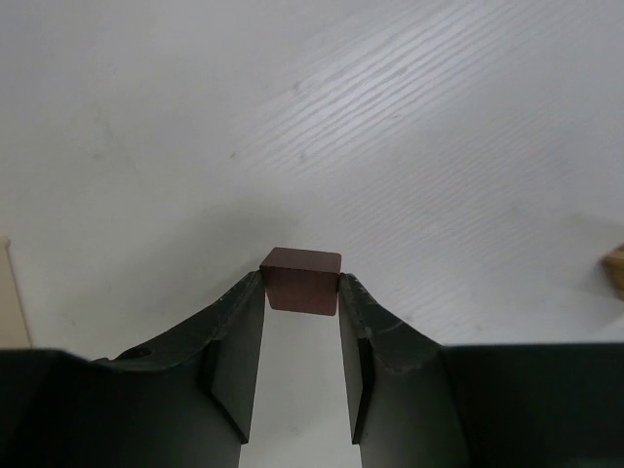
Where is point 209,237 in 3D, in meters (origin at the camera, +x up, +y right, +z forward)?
(0.001, -0.053, 0.190)

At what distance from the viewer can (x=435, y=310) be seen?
205 millimetres

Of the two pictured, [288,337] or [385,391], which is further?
[288,337]

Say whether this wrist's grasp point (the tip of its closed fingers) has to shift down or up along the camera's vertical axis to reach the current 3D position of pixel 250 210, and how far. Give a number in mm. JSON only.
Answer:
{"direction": "up", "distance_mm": 31}

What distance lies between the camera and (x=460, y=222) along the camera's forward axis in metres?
0.199

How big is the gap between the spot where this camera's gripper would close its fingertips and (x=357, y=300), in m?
0.043

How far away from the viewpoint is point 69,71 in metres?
0.173

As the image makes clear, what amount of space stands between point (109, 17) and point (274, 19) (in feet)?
0.244

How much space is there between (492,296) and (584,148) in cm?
9.1

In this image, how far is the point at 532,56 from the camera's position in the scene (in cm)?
18.8

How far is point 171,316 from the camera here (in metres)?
0.195

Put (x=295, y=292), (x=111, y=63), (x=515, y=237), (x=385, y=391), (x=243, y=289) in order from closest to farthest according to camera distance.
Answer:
(x=385, y=391) < (x=243, y=289) < (x=295, y=292) < (x=111, y=63) < (x=515, y=237)

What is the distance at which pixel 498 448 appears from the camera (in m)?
0.029

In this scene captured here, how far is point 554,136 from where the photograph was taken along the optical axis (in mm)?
195

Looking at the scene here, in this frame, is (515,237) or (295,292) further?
(515,237)

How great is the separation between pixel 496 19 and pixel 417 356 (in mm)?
185

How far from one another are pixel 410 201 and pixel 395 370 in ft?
0.516

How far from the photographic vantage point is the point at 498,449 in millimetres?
29

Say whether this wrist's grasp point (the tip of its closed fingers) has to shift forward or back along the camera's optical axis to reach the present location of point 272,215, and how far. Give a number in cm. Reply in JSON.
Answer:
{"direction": "forward", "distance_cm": 4.1}

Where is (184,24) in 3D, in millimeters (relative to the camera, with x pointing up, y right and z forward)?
(99, -60, 174)

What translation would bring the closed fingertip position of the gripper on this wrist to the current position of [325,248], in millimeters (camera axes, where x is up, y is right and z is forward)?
(12, 11, 46)

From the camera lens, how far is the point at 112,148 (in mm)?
180

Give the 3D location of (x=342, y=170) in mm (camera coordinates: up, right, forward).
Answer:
(34, 14, 190)

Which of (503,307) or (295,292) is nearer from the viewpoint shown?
(295,292)

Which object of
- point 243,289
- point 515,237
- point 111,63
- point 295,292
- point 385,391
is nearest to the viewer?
point 385,391

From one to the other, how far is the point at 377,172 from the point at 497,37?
0.088 metres

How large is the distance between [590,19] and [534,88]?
0.042m
